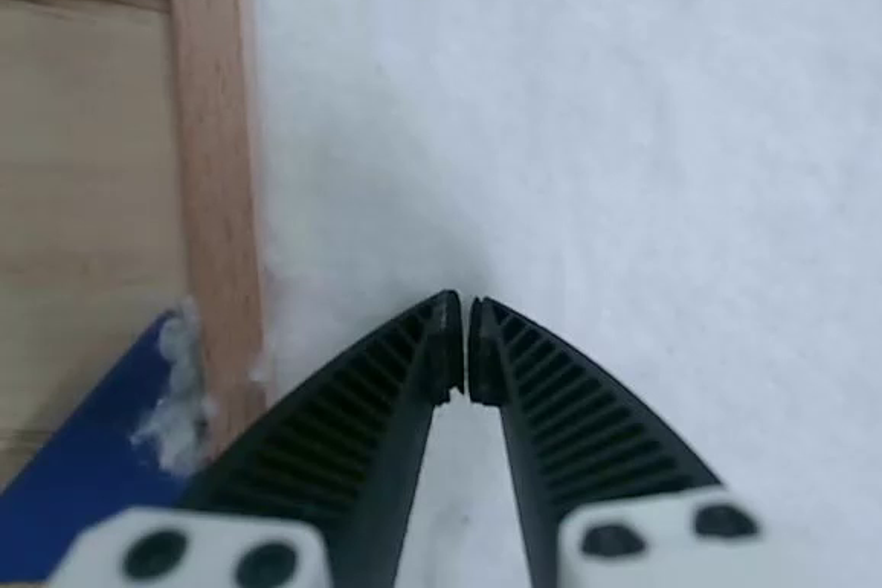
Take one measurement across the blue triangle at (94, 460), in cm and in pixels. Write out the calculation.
True size ≈ 1.8 cm
Opposite edges: (58, 428), (142, 504)
Size in the image = √((142 − 58)² + (504 − 428)²) = 113 px
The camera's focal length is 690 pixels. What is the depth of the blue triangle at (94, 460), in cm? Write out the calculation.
Distance = focal length × true size ÷ size in the image = 690 × 1.8 ÷ 113 = 11.0 cm
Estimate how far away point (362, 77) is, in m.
0.11
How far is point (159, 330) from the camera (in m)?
0.11
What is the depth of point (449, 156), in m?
0.12
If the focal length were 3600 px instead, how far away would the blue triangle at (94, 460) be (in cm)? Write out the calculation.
Distance = focal length × true size ÷ size in the image = 3600 × 1.8 ÷ 113 = 57.3 cm
